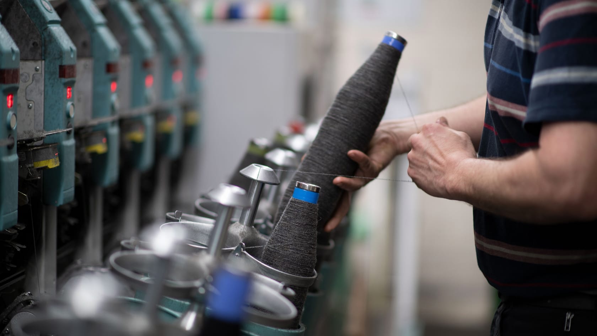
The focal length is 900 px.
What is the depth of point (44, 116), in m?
1.170
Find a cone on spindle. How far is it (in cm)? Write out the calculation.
Position in the image: (348, 125)
Opposite edges: (274, 222), (398, 35)
Size in the image = √((398 - 274)² + (222 - 35)²) = 224 px
True size ≈ 26.0 cm
Depth = focal length · true size / size in the image = 900 · 26.0 / 224 = 104.5 cm
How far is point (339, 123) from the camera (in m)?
1.044
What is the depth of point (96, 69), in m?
1.460
